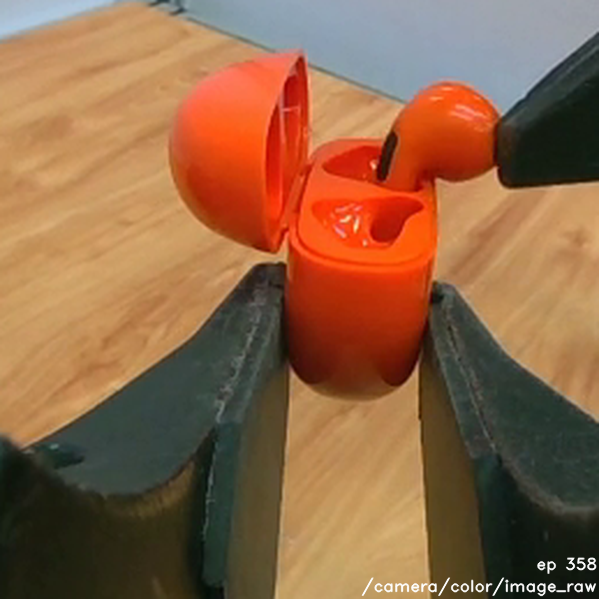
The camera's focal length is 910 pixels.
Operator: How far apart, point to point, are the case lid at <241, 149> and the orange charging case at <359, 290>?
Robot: 23 millimeters
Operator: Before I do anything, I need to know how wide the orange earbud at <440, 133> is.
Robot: 17 millimeters
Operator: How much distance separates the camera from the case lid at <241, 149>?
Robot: 115 millimeters
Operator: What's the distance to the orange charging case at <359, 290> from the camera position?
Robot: 114 millimeters
